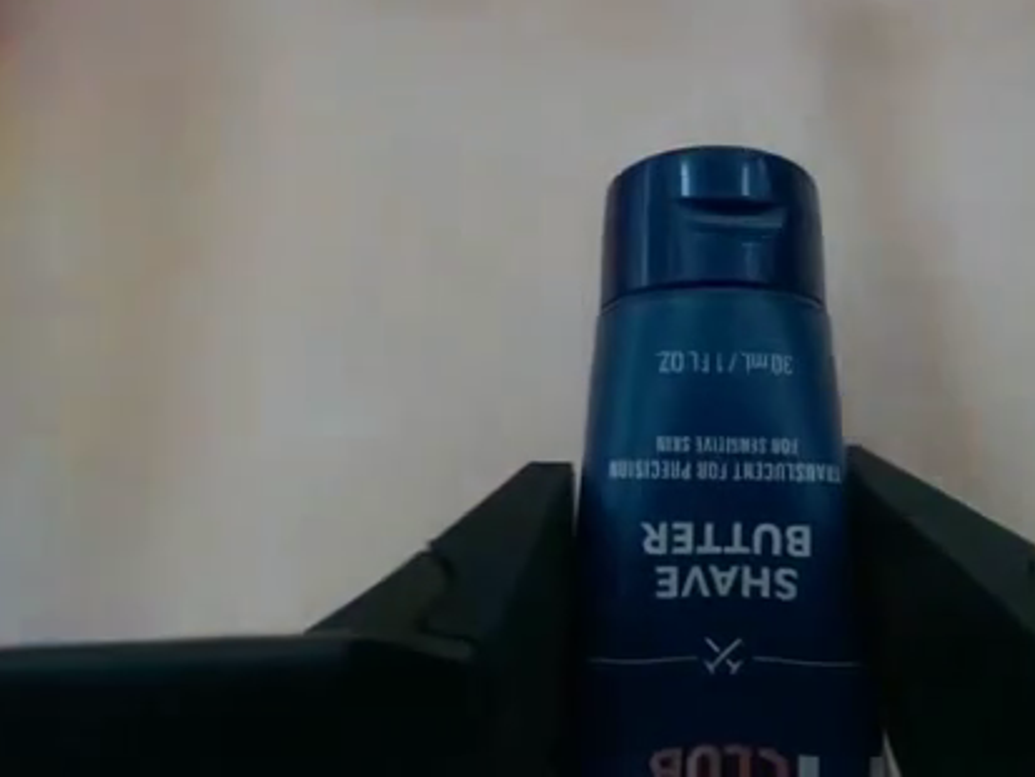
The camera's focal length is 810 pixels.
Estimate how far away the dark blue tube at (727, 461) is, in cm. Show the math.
Real size ≈ 3.0 cm
Edge pixels: (582, 461), (843, 461)
Size in pixels = 843 - 582 = 261 px
Depth = focal length * real size / size in pixels = 810 * 3.0 / 261 = 9.3 cm
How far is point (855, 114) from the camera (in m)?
0.14
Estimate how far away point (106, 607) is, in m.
0.15
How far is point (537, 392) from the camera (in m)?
0.14
